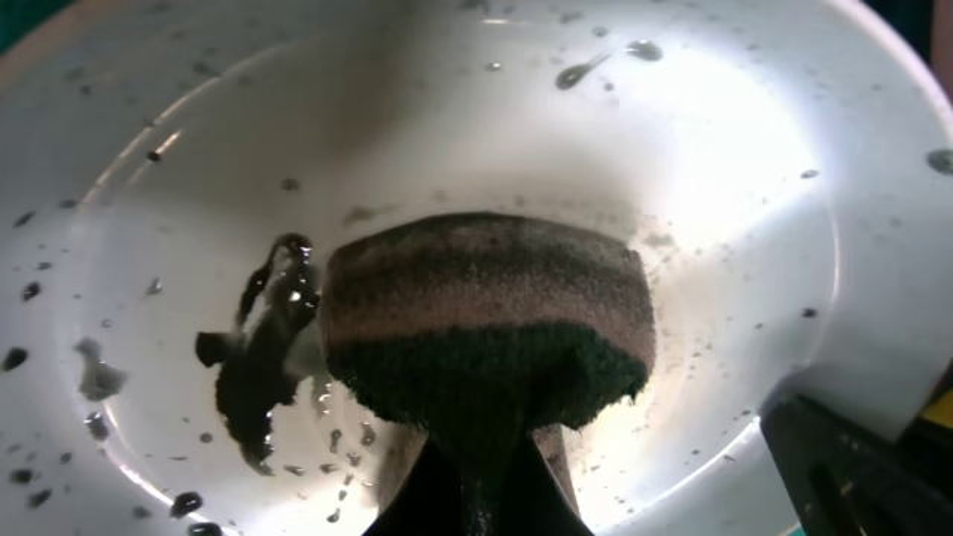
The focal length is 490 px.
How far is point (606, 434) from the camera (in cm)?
12.6
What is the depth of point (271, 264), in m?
0.085
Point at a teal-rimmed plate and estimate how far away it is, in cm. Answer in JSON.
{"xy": [745, 177], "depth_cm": 8.6}
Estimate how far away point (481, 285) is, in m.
0.077
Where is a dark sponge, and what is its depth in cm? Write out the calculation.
Location: (492, 322)
Edges: (466, 215), (512, 447)
Size in pixels = sqrt((512 - 466)^2 + (447 - 215)^2) = 237 px
Real size: about 3.9 cm
Depth = focal length * real size / size in pixels = 490 * 3.9 / 237 = 8.1 cm
